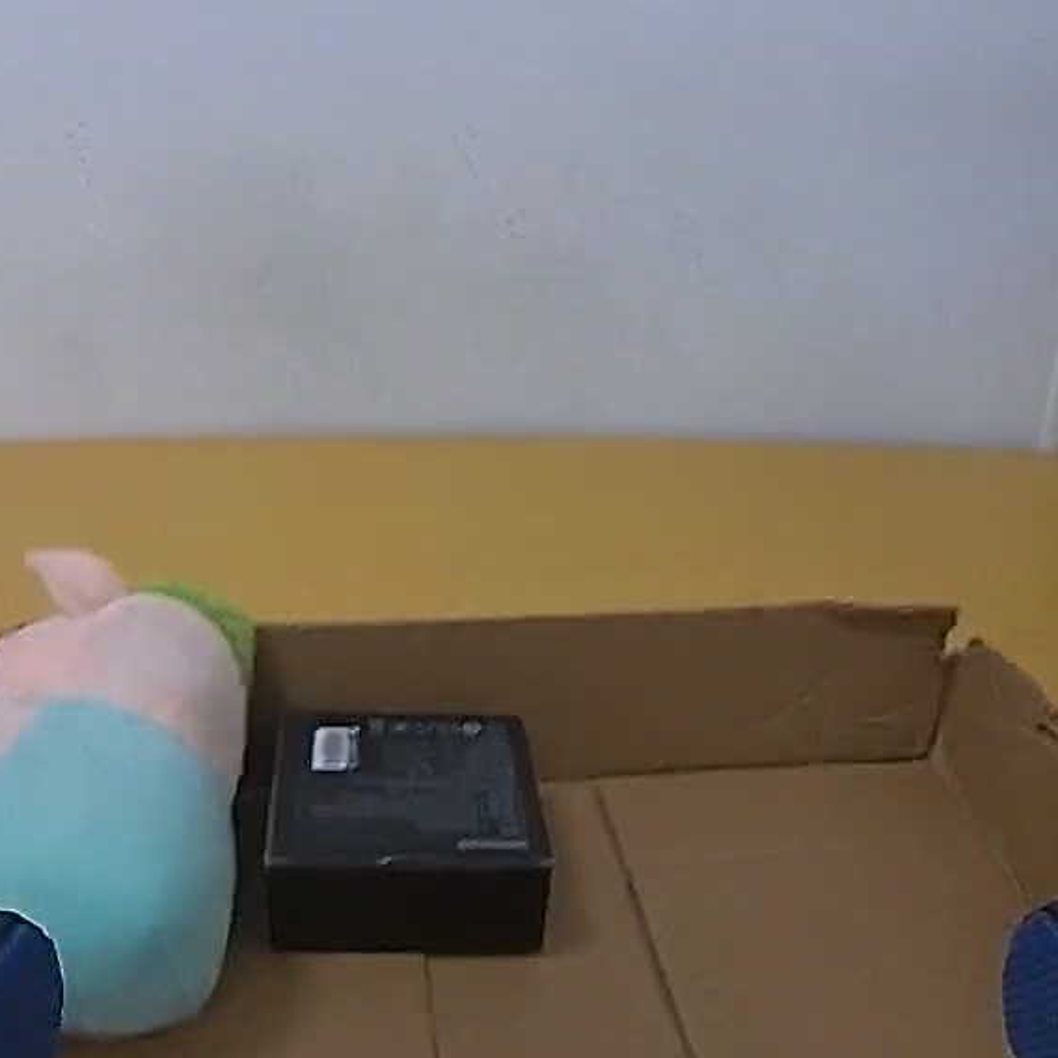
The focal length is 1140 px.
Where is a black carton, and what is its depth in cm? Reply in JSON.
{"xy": [405, 833], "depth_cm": 40.8}
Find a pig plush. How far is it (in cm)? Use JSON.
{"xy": [97, 772], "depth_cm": 34.4}
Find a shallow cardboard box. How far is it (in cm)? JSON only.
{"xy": [617, 636], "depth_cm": 51.2}
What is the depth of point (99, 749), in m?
0.353
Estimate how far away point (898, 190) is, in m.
0.980
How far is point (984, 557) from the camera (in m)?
0.815
